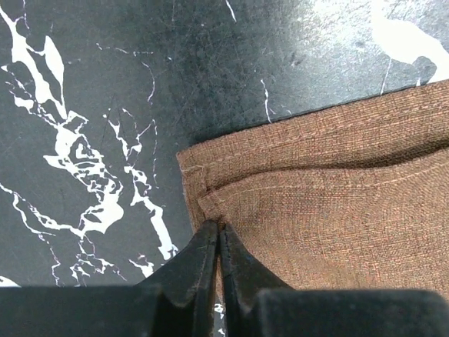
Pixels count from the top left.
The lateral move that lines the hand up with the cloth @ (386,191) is 69mm right.
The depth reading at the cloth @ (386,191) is 135mm.
